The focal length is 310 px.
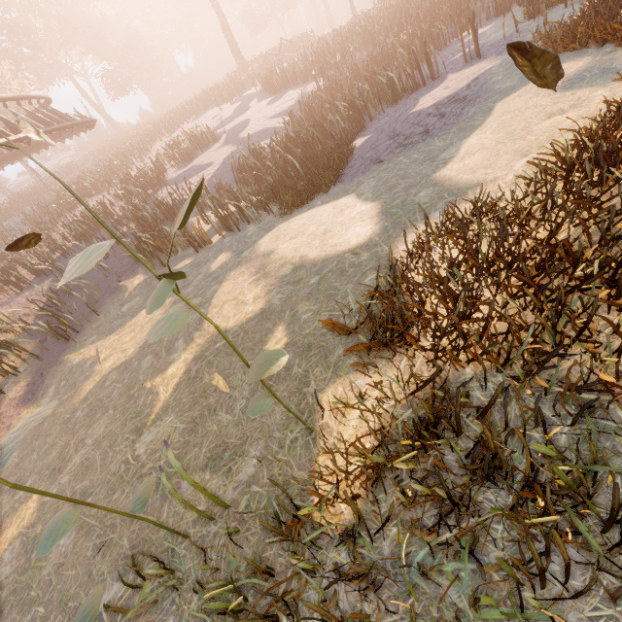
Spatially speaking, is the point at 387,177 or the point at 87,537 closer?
the point at 87,537

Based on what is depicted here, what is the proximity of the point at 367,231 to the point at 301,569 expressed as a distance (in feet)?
15.2

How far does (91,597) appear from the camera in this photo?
1.91 meters

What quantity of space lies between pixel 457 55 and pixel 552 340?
46.1 ft

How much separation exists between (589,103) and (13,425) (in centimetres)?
1355

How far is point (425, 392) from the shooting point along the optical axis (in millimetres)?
2721

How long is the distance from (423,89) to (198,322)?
10.8 metres

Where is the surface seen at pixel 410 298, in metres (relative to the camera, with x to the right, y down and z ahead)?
(1.11, -0.14, 3.47)

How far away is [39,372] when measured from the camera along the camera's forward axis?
9375 mm

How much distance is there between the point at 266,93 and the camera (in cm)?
2267

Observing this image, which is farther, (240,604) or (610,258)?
(610,258)

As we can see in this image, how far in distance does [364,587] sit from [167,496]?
2489 millimetres

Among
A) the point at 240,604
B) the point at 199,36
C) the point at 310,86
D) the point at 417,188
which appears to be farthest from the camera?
the point at 199,36

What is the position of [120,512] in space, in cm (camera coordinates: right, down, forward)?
(-151, 160, 247)

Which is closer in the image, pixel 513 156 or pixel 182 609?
pixel 182 609

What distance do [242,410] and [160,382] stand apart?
7.91ft

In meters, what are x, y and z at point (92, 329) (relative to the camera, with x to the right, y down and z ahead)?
(-6.97, 0.61, 9.93)

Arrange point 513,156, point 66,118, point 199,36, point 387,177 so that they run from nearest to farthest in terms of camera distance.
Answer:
point 513,156
point 387,177
point 66,118
point 199,36

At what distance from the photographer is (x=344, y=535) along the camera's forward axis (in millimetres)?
1994

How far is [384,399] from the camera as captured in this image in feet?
9.43

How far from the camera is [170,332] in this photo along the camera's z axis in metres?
2.04

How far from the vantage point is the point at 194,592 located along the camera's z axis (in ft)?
8.18

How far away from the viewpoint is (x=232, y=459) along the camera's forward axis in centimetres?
331
